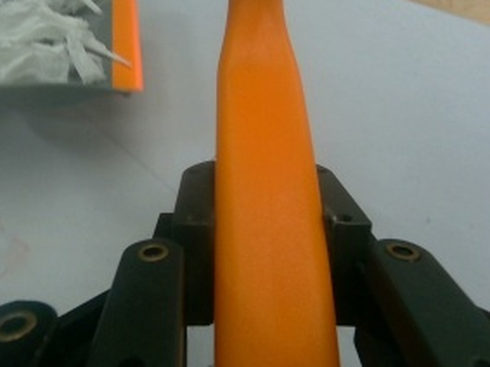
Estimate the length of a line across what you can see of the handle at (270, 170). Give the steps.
Real size ≈ 2.2 cm
Edge pixels: (217, 170), (315, 170)
Size in the image = 315 - 217 = 98 px
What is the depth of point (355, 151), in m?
0.248
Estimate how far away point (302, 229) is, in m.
0.077
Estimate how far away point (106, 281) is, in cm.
20.3
